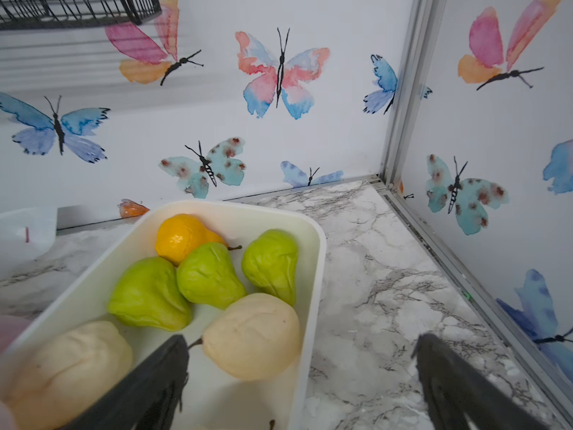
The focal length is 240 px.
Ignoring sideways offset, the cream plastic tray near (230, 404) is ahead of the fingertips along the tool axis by 7 cm.
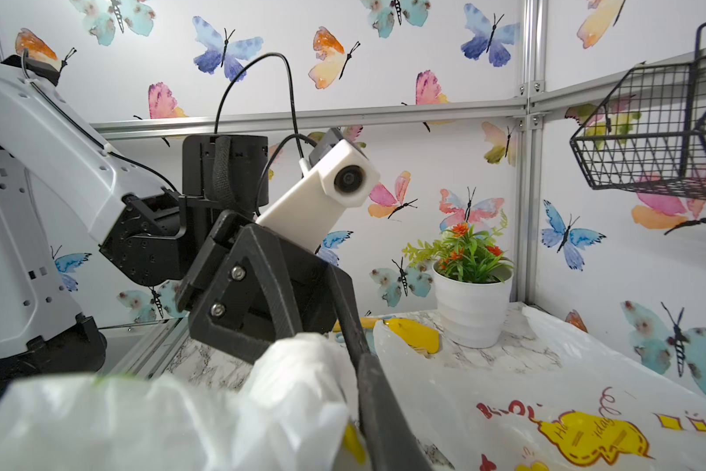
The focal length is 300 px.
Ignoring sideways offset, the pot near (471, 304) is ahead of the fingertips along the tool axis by 30 cm.
